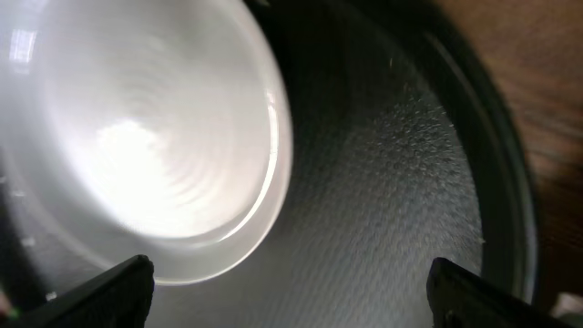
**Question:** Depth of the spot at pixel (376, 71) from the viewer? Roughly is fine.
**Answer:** 133 mm

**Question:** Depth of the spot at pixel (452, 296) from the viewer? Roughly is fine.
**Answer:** 81 mm

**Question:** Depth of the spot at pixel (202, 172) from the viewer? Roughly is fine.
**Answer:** 172 mm

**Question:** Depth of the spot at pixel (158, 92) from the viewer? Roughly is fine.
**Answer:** 163 mm

